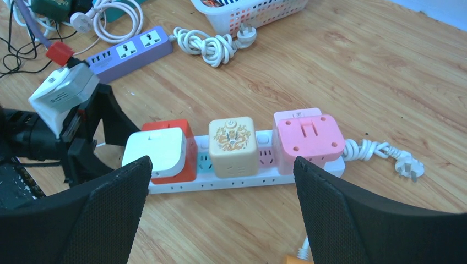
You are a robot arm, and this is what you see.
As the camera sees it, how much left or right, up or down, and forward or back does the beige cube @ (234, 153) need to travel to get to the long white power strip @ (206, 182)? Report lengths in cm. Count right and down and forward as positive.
(-3.5, 4.4, 5.6)
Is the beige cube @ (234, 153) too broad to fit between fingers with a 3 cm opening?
Yes.
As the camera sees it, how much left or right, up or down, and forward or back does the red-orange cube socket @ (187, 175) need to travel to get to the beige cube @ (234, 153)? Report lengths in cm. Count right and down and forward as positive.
(5.8, -3.2, -4.3)
